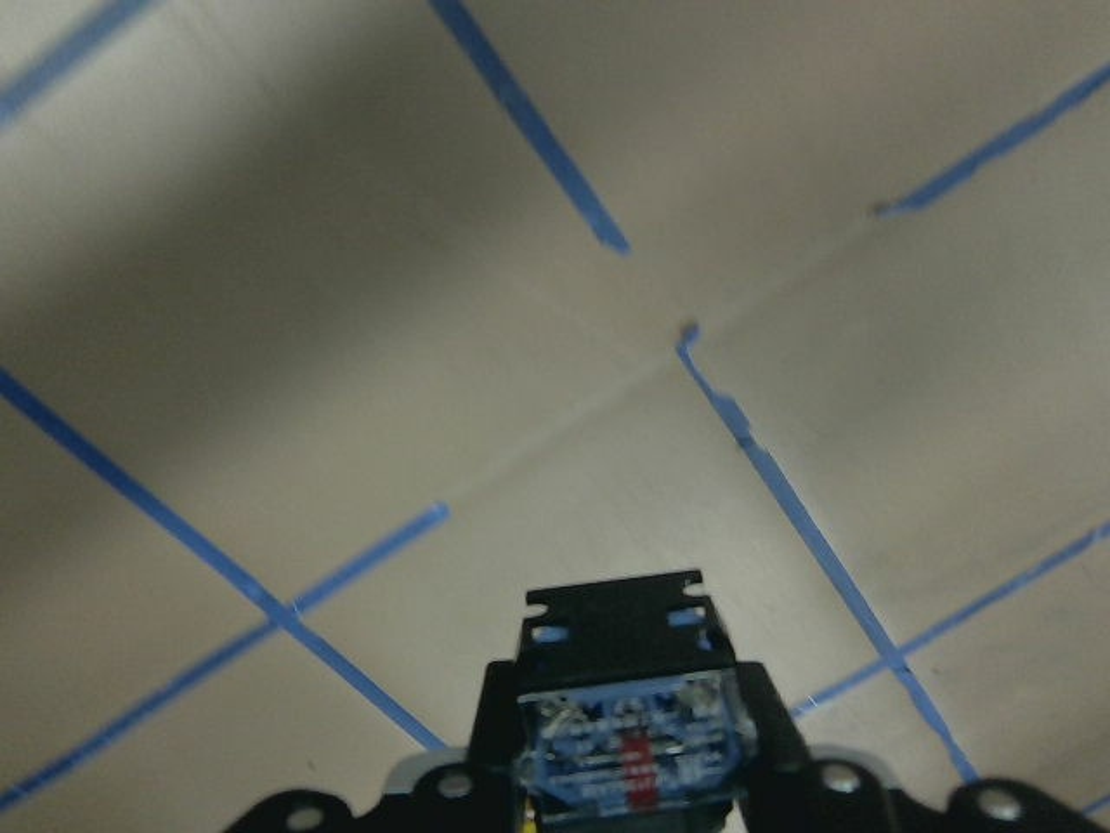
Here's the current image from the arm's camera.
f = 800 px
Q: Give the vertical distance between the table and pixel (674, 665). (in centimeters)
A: ~23.3 centimeters
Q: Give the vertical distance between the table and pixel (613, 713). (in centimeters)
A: ~23.6 centimeters
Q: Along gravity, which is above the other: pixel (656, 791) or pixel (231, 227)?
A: pixel (656, 791)
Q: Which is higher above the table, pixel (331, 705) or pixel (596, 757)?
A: pixel (596, 757)
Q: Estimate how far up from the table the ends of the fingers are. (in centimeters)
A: ~22.0 centimeters
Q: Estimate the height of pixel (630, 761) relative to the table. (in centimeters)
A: ~24.3 centimeters
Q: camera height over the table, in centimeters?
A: ~33.8 centimeters
